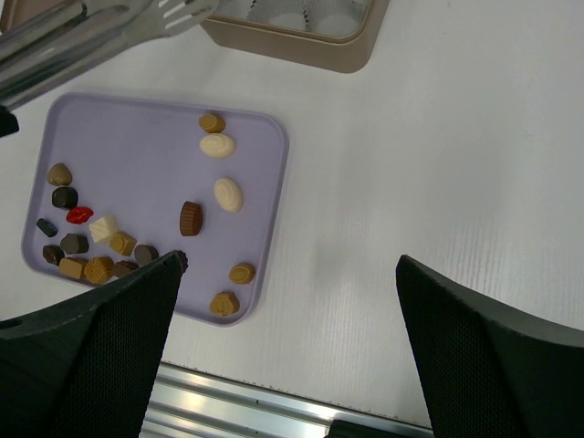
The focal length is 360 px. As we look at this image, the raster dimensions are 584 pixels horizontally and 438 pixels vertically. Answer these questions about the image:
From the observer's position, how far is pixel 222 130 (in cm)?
37.9

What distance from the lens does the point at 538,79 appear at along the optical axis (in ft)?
1.017

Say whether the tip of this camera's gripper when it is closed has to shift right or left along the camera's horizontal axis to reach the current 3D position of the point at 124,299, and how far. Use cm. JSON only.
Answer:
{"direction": "left", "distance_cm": 4.5}

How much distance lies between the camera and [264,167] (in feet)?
1.202

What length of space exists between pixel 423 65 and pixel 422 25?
0.040 m

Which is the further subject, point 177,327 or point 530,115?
point 177,327

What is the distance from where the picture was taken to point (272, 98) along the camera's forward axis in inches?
14.60

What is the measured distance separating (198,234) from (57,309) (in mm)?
295

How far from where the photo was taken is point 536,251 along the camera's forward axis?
302 mm

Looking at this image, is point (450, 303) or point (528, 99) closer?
point (450, 303)

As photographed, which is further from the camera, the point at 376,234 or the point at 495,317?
the point at 376,234

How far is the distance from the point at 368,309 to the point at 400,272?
0.200 metres

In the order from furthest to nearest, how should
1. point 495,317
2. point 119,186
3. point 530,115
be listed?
point 119,186
point 530,115
point 495,317

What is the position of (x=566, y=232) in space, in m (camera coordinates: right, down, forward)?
(0.230, 0.011, 0.297)

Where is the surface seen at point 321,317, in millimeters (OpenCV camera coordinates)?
(27, 95, 344)

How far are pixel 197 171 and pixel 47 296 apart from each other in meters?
0.245

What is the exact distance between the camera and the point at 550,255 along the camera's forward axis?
29.9 cm

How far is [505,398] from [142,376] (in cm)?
10.1

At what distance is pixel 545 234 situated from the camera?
30.1 cm

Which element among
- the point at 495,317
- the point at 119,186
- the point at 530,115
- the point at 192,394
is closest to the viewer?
the point at 495,317

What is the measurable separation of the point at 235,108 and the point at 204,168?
72 millimetres

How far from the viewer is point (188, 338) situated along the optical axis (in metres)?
0.377

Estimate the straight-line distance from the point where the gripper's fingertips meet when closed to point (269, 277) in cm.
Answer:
21.5

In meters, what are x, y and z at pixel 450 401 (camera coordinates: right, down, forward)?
(0.044, 0.051, 0.098)

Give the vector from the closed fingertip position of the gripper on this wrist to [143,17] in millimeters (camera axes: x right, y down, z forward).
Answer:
(-98, -153, 89)

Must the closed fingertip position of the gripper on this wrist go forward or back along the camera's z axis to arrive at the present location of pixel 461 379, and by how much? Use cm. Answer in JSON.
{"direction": "back", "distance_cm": 5.8}

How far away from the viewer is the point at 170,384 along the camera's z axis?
0.380 meters
